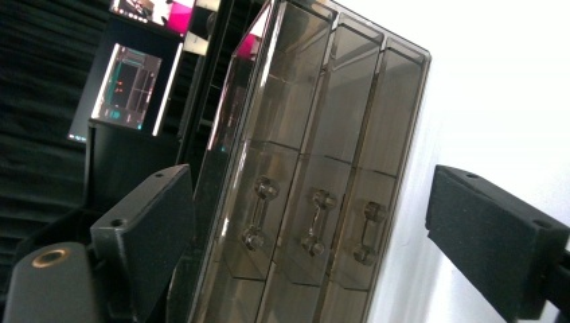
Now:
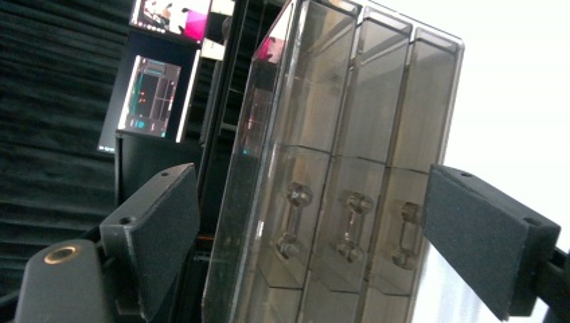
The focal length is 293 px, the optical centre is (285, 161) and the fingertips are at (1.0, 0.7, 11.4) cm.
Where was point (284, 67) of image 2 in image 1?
[259, 66]
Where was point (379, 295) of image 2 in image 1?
[340, 289]
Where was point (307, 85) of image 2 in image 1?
[282, 84]
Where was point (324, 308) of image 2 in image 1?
[286, 300]
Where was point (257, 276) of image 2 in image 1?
[221, 267]
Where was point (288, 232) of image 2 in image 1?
[254, 225]
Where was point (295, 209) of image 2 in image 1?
[261, 202]
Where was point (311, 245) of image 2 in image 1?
[276, 238]
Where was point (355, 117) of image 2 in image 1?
[325, 118]
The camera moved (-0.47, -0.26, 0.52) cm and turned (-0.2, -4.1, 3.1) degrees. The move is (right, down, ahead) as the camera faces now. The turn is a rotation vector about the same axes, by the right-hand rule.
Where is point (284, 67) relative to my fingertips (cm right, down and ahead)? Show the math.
Match in image 1: (259, 66)
Lens distortion: small
Without the rotation = (259, 66) rotated by (0.2, 4.1, -3.1) degrees = (275, 66)
Shift in x = 275 - 284 = -9 px, too small to triangulate
Depth: about 14.2 cm
Right of the camera = (x - centre x) * depth / focal length = (284 - 285) * 14.2 / 293 = 0.0 cm
Down from the camera = (y - centre y) * depth / focal length = (67 - 161) * 14.2 / 293 = -4.6 cm
From the fingertips = (right, down, depth) - fingertips = (0.0, -4.6, 14.2) - (1.0, 0.7, 11.4) = (-1.0, -5.3, 2.8) cm
Between the fingers? no
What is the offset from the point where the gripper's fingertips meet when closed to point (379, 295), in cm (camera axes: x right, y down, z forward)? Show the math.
Match in image 1: (340, 289)
Lens distortion: small, but the parallax is too slight for a reliable depth
Depth: about 16.2 cm
Right of the camera = (x - centre x) * depth / focal length = (379 - 285) * 16.2 / 293 = 5.2 cm
Down from the camera = (y - centre y) * depth / focal length = (295 - 161) * 16.2 / 293 = 7.4 cm
From the fingertips = (right, down, depth) - fingertips = (5.2, 7.4, 16.2) - (1.0, 0.7, 11.4) = (4.2, 6.7, 4.8) cm
Between the fingers? no
